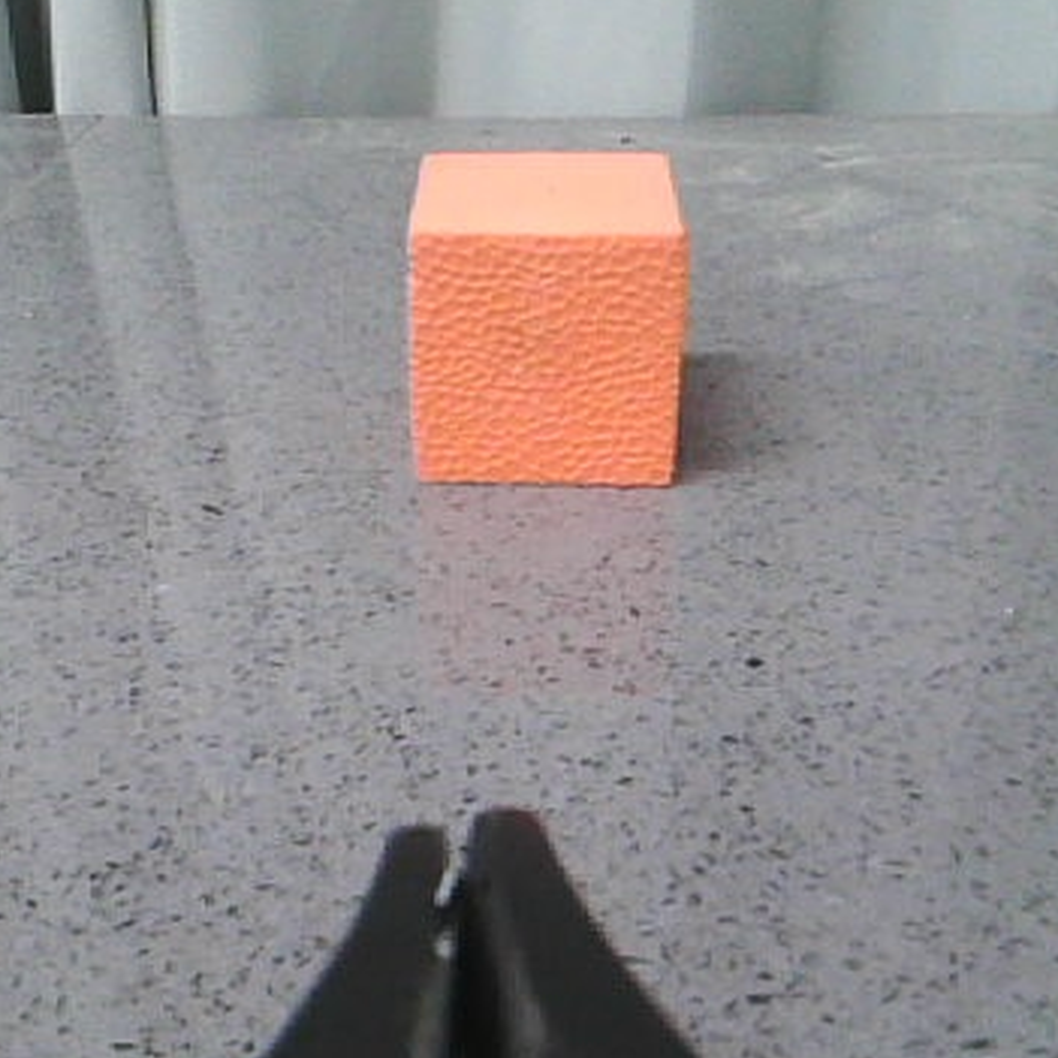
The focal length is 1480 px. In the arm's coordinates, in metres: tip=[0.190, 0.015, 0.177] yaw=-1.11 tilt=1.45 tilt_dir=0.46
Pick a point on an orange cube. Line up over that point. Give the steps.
Orange cube: at (550, 318)
Spot straight below the gripper: below the picture
Offset right in the picture ≈ 0.015 m
Offset up in the picture ≈ 0.216 m
Picture right, in the arm's axes = (cos(yaw), sin(yaw)) = (cos(-1.11), sin(-1.11)) = (0.445, -0.896)
Picture up, in the arm's axes = (-sin(yaw), cos(yaw)) = (0.896, 0.445)
Move = offset right × picture right + offset up × picture up = 0.015 × (0.445, -0.896) + 0.216 × (0.896, 0.445) = (0.200, 0.083) m
New position = tip + move = (0.190, 0.015) + (0.200, 0.083) = (0.390, 0.098) m
Length of the move = √(0.200² + 0.083²) = 0.217 m
Lined up before moving (within 0.02 m)? 0.217 ≥ 0.02, so no
